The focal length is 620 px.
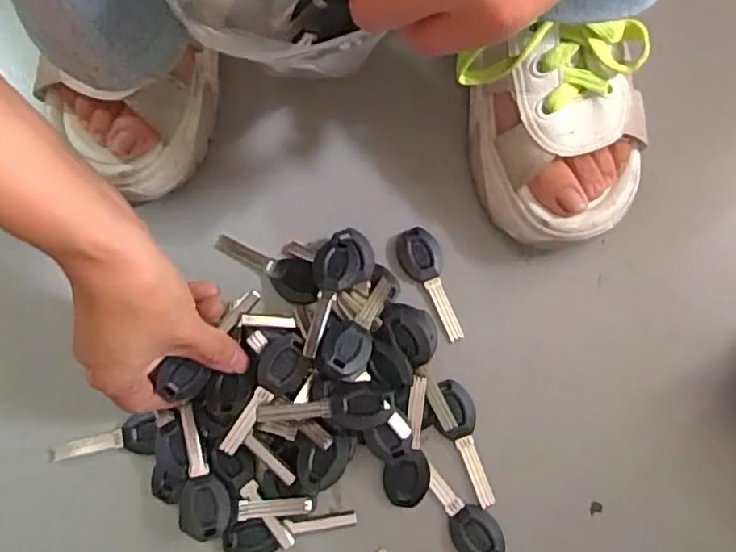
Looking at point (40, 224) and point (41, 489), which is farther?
point (41, 489)

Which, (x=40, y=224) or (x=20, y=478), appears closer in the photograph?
(x=40, y=224)

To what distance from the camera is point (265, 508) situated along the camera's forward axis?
0.344 meters

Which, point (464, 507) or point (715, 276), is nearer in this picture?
point (464, 507)

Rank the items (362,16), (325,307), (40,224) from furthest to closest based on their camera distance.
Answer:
(325,307), (40,224), (362,16)

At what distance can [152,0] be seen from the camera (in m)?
0.248

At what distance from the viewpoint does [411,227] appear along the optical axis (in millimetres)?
389

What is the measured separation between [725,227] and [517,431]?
0.640ft

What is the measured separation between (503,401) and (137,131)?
0.265m

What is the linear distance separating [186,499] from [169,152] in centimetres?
19.9

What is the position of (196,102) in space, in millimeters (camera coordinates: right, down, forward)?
(-107, -108, 383)

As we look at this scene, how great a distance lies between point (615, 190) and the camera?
358 millimetres

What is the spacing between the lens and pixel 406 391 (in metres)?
0.347

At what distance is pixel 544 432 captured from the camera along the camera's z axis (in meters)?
0.365

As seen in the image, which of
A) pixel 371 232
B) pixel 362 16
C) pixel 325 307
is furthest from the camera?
pixel 371 232

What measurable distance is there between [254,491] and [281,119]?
0.771 feet

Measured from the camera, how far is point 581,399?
372mm

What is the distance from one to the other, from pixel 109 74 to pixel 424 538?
0.287m

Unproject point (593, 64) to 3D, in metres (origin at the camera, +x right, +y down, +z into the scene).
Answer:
(0.124, -0.116, 0.338)

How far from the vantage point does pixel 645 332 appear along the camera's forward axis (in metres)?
0.384

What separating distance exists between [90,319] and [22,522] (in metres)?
0.157

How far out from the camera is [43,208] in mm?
239

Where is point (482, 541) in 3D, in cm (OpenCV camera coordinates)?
(6.4, 14.9, 34.5)
